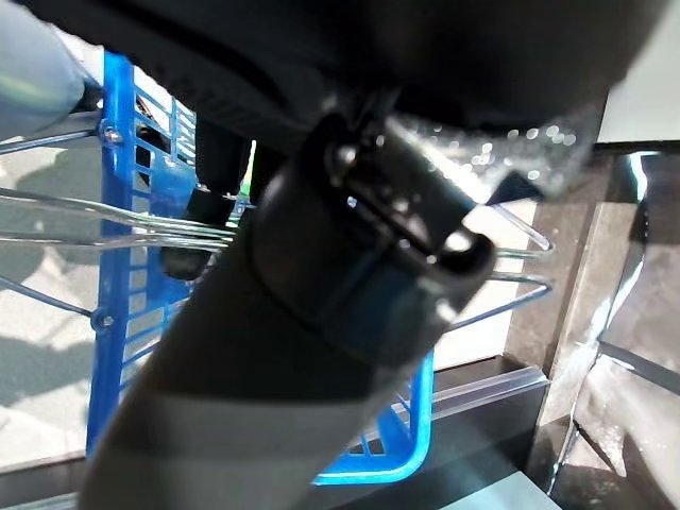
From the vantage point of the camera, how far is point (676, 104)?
1.744 ft

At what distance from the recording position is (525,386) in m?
0.782

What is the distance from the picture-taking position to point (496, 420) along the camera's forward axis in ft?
2.516

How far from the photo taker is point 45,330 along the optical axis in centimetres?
46.9

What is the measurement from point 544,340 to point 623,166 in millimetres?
445

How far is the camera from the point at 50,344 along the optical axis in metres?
0.477

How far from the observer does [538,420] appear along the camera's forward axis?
84.8 centimetres

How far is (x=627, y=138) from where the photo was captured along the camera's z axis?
1.982 ft

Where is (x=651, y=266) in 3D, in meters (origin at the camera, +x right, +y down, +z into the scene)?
(0.794, -0.006, 0.805)

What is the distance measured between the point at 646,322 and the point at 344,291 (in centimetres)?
105.2

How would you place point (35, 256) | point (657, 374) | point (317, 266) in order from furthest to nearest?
point (657, 374), point (35, 256), point (317, 266)

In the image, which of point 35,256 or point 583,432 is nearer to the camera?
point 35,256

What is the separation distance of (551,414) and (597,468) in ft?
0.694

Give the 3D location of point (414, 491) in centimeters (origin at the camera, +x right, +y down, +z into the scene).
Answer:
(16.4, 50.2, 71.4)

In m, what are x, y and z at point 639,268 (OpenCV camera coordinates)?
(0.779, -0.001, 0.826)

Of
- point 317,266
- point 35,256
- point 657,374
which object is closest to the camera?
point 317,266

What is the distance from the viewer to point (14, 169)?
1.345 ft

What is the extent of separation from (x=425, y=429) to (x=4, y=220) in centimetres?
58.0

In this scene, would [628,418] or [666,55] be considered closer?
[666,55]

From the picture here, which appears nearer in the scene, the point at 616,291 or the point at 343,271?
the point at 343,271

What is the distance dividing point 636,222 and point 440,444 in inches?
28.47

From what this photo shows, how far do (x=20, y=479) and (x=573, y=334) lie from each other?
1136 millimetres

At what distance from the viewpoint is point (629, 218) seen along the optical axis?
2.503 ft
